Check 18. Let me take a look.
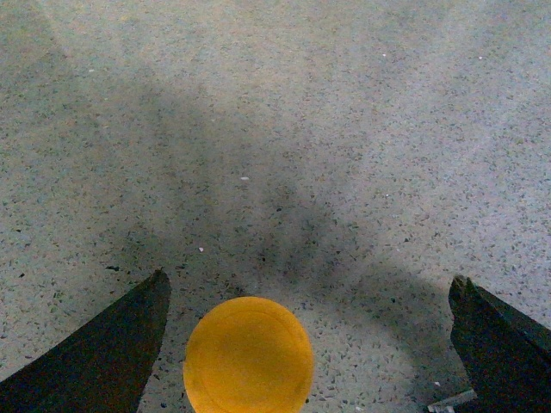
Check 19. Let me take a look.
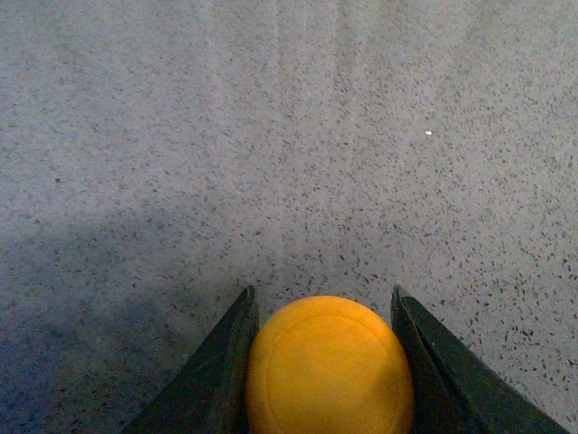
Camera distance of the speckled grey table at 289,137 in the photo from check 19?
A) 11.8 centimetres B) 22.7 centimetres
B)
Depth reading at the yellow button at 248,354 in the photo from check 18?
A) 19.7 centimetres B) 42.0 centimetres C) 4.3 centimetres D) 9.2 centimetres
D)
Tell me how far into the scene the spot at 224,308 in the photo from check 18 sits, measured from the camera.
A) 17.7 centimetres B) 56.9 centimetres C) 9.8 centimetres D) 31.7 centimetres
C)
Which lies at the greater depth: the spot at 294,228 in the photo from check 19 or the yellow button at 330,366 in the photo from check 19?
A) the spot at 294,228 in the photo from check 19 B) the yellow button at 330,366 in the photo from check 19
A)
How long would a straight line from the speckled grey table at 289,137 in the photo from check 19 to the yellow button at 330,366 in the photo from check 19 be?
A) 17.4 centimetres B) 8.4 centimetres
A)
